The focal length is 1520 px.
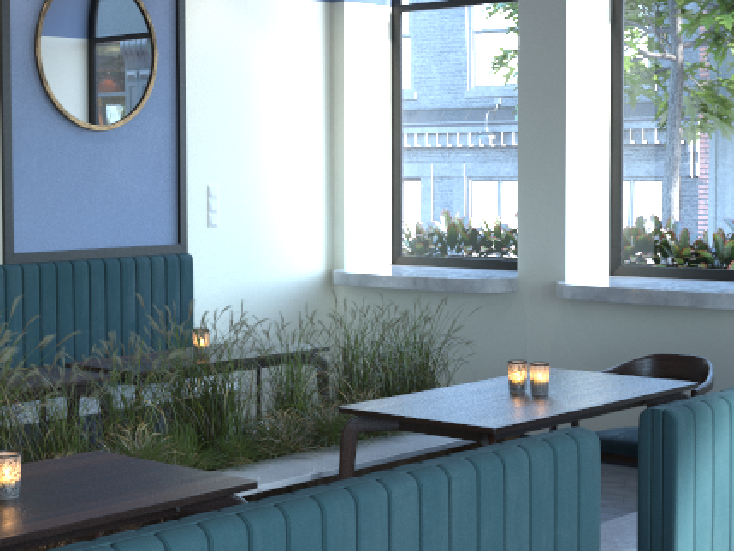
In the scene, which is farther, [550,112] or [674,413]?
[550,112]

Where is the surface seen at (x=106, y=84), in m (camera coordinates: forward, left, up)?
(8.15, 1.41, 1.04)

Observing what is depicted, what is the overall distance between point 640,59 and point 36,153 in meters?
3.48

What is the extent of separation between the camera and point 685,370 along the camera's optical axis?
22.6ft

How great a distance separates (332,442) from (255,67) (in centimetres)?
347

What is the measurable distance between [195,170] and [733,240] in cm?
303

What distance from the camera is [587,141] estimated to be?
8.73m

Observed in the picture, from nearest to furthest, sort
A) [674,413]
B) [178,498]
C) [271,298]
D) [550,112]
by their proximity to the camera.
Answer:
1. [178,498]
2. [674,413]
3. [550,112]
4. [271,298]

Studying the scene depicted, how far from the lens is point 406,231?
9931mm

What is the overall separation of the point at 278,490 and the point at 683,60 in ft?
13.5

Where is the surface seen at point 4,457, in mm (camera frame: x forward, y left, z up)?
(3978, 962, -484)

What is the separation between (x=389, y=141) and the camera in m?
9.92

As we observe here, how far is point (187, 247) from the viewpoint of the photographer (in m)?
8.66

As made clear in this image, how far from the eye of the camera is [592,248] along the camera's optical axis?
882 centimetres

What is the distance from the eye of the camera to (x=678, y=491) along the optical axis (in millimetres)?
4330

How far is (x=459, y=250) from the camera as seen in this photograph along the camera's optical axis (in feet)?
31.7

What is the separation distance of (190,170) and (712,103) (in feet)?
9.66

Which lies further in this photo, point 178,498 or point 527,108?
point 527,108

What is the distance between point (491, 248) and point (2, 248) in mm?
3219

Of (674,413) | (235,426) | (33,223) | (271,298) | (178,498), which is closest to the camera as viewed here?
(178,498)

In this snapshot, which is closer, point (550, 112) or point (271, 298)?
point (550, 112)

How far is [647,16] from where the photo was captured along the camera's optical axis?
875 cm

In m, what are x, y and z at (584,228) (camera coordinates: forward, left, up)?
(8.74, -1.23, 0.27)
